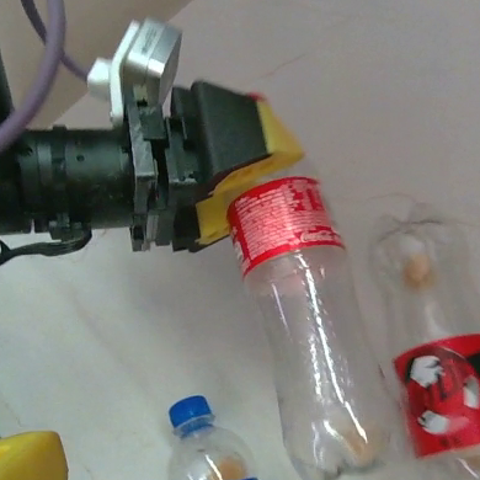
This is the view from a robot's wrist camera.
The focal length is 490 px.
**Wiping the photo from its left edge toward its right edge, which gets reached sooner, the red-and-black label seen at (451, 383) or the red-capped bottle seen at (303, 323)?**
the red-capped bottle

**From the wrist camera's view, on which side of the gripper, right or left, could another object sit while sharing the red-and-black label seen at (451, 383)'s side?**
right

